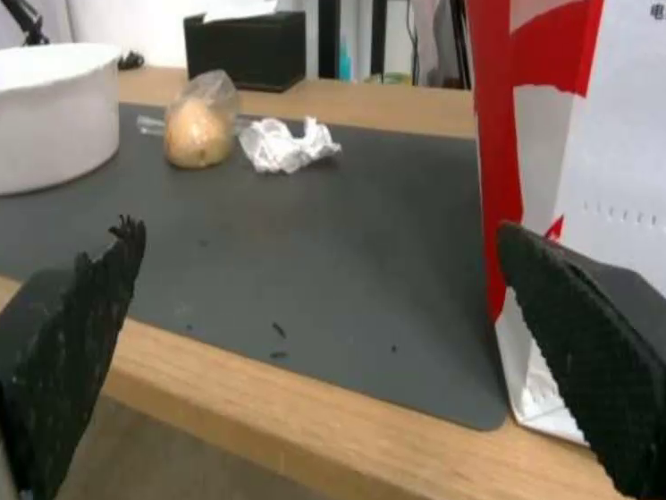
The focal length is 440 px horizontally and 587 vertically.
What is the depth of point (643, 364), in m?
0.075
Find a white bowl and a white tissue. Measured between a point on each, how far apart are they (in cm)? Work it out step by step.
White bowl: at (18, 118), depth ≈ 43.0 cm
White tissue: at (268, 143), depth ≈ 47.3 cm
Difference in the image plane ≈ 24.8 cm
Depth difference = 47.3 − 43.0 = 4.3 cm
Total distance = √(difference in the image plane² + depth difference²) = √(24.8² + 4.3²) = 25.2 cm
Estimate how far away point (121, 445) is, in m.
1.201
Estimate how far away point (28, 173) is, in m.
0.459
